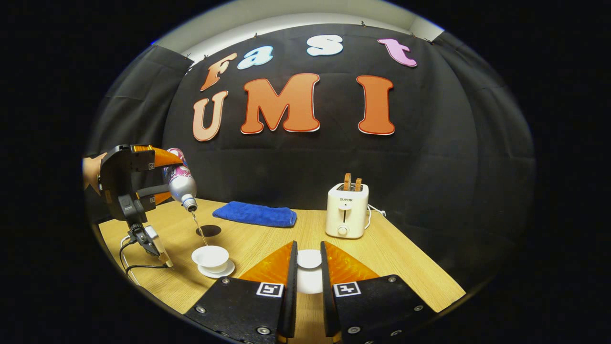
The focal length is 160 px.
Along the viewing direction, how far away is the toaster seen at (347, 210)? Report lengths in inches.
15.8 inches
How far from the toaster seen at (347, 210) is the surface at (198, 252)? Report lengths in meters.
0.387 meters
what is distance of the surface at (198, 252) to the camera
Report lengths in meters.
0.209 meters
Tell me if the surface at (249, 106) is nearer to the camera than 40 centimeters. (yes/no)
No
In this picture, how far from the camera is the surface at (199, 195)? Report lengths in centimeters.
75.0 centimeters
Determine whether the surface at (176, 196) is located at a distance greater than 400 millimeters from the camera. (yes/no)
No
